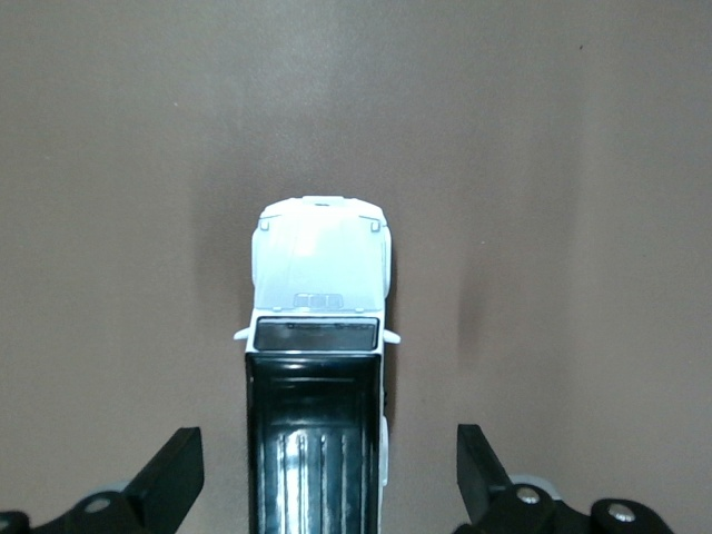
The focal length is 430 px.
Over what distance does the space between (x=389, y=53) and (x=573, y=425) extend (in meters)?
0.175

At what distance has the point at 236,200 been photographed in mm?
178

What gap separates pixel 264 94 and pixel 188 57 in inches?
1.32

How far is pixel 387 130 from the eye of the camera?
0.574 ft

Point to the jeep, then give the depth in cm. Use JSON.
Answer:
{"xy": [319, 379], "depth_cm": 13.6}

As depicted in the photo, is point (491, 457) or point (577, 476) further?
point (577, 476)

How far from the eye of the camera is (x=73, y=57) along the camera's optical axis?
172 millimetres

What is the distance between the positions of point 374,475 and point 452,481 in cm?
6.9

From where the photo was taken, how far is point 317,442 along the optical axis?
0.136m

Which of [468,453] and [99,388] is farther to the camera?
[99,388]

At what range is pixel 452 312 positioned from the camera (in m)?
0.183

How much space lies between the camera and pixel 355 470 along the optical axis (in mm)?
137

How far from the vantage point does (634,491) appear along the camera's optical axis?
19.0 centimetres

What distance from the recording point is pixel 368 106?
0.571 ft

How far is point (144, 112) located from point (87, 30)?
0.038 meters

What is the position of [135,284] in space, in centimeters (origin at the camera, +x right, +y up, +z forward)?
(-9.5, -0.5, 18.1)

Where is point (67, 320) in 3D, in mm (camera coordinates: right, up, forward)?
(-125, -21, 183)
